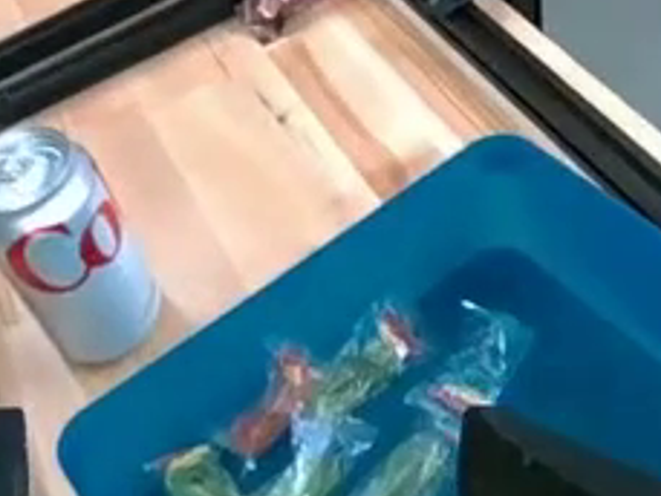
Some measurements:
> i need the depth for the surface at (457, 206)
The surface at (457, 206) sits 464 millimetres from the camera.
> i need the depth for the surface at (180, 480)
The surface at (180, 480) sits 415 millimetres from the camera.
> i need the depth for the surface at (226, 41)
The surface at (226, 41) sits 640 millimetres from the camera.
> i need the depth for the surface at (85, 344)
The surface at (85, 344) sits 465 millimetres from the camera.
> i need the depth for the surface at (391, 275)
The surface at (391, 275) sits 459 millimetres from the camera.
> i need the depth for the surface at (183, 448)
The surface at (183, 448) sits 428 millimetres from the camera.
